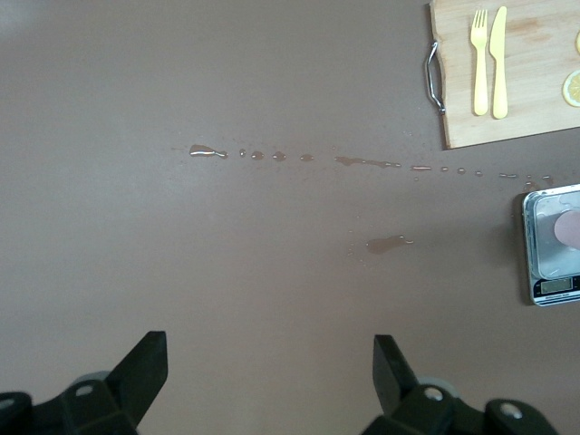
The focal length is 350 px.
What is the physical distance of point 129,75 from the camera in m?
0.571

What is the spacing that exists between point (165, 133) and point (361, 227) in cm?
36.7

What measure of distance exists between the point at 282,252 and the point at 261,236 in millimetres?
46

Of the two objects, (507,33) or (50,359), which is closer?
(507,33)

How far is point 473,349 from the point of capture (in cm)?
63.9

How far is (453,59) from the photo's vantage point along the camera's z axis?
563 millimetres

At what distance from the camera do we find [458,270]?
2.037ft

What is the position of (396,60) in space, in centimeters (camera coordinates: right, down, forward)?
(17.0, -26.5, 57.3)

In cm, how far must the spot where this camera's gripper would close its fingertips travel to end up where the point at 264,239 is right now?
44.8

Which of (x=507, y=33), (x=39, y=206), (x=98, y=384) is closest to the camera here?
(x=98, y=384)

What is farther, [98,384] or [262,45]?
[262,45]

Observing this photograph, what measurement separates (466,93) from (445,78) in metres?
0.043

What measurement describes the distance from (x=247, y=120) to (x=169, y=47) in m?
0.170

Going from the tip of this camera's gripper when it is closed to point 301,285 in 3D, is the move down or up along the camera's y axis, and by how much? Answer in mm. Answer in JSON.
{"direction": "down", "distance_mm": 50}

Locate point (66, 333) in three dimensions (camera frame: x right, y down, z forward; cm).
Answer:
(-40.5, 20.0, 62.4)

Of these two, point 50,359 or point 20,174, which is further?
point 50,359

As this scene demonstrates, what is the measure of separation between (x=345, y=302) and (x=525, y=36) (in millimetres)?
525

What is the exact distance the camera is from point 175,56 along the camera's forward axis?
1.865ft

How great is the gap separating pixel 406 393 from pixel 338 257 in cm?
50.5

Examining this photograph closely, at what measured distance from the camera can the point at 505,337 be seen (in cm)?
63.7

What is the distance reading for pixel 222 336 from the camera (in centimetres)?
63.0

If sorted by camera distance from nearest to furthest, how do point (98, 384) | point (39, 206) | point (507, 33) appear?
point (98, 384), point (507, 33), point (39, 206)

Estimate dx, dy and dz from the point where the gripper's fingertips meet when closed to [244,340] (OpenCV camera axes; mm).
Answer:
(-77, 152, 467)

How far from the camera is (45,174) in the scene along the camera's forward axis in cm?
58.9

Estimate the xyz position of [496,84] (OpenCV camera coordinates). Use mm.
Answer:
(330, -222, 565)

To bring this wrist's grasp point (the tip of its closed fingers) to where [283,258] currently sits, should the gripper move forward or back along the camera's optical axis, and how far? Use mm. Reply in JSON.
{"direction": "forward", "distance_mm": 450}

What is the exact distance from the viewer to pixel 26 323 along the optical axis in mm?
620
